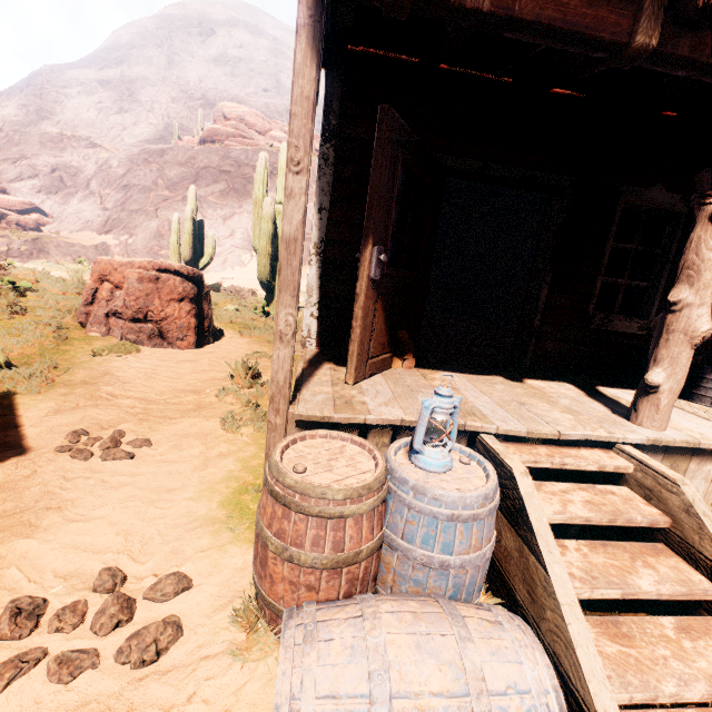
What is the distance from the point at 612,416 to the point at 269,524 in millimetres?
3097

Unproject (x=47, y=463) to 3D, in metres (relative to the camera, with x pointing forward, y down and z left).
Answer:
(2.94, 0.89, 2.55)

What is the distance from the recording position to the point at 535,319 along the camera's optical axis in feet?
14.6

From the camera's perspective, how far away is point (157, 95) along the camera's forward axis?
2598 inches

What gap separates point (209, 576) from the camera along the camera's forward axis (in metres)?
2.11

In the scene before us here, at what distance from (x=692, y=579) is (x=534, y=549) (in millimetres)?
1061

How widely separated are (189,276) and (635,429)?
22.5ft

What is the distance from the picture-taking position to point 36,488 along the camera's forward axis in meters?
2.63

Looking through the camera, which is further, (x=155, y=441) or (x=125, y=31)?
(x=125, y=31)

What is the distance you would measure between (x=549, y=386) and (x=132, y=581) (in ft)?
13.2

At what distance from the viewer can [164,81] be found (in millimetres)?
68062

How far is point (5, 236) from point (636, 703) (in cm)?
3573

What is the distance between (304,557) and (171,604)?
91 cm

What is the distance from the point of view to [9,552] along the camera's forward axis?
6.89 ft

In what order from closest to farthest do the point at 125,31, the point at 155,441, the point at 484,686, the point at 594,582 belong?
the point at 484,686
the point at 594,582
the point at 155,441
the point at 125,31

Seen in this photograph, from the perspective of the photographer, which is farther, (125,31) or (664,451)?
(125,31)

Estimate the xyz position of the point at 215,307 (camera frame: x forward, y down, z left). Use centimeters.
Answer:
(1106, -150, 437)

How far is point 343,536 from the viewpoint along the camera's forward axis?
164 centimetres

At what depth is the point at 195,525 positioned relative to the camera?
251 centimetres

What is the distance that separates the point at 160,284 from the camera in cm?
630

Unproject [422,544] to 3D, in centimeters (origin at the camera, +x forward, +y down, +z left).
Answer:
(173, 92, -32)

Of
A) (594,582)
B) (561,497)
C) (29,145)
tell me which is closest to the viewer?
(594,582)

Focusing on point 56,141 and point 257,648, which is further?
point 56,141
